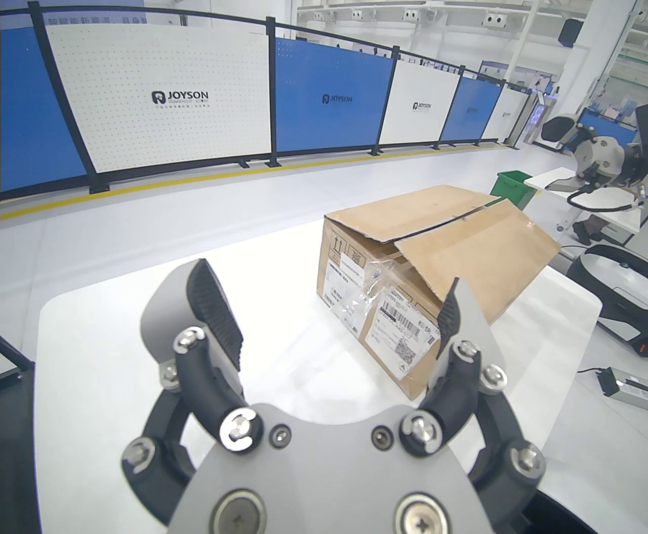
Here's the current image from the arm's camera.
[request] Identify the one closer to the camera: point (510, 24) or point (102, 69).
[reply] point (102, 69)
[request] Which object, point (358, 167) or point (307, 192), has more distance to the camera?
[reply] point (358, 167)
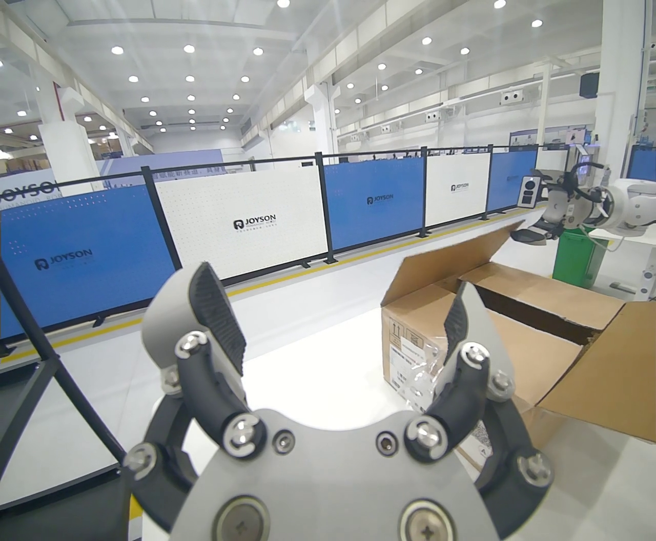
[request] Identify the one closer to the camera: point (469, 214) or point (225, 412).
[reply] point (225, 412)
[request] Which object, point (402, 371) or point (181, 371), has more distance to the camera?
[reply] point (402, 371)
